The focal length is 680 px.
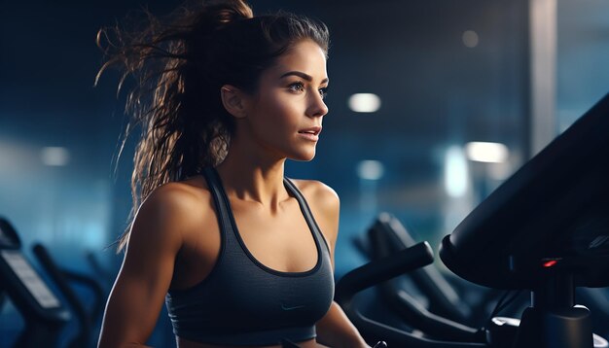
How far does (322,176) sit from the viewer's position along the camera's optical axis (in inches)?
215

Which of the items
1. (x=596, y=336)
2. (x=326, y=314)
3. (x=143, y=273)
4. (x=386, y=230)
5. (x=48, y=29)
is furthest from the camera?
(x=48, y=29)

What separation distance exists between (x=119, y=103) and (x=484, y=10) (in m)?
2.85

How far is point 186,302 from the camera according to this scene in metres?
1.08

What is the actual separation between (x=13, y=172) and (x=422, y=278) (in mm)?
3487

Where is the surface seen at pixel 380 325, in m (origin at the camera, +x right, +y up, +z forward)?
(0.14, -0.27, 1.21)

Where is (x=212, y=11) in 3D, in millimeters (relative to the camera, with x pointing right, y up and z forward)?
(-179, 318, 1325)

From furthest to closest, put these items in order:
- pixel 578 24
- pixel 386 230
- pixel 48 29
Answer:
pixel 48 29 > pixel 578 24 > pixel 386 230

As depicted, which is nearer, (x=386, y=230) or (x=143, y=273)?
(x=143, y=273)

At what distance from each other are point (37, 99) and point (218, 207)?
4.37 m

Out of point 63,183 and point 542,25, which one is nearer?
point 542,25

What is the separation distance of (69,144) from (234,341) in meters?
4.49

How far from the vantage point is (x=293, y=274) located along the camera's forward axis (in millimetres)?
1111

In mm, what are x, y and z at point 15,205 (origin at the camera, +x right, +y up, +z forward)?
(-2122, -232, 4984)

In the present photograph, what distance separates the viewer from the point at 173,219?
1045mm

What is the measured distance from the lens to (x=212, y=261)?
107cm

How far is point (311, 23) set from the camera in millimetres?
1315

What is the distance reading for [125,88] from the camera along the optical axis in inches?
200

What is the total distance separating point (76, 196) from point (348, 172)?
7.02ft

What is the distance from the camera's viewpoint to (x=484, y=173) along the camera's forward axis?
5.05 metres

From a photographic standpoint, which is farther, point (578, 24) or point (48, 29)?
point (48, 29)

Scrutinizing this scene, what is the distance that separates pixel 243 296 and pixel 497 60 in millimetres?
4254

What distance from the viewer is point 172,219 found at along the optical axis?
1044 millimetres
